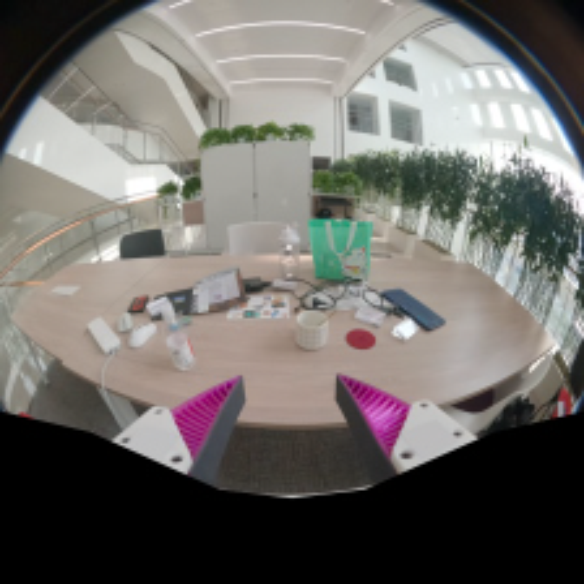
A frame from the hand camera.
Compare the surface at (285, 321) with the surface at (152, 136): which one is closer to the camera?
the surface at (285, 321)
Distance from camera: which is greater, the surface at (470, 191) or the pale wooden tabletop at (262, 366)?
the surface at (470, 191)
The green bag further away than the surface at (381, 202)? Reply YES or NO.
NO
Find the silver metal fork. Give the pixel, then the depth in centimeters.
I'd need a view that shows the silver metal fork, and this one doesn't.
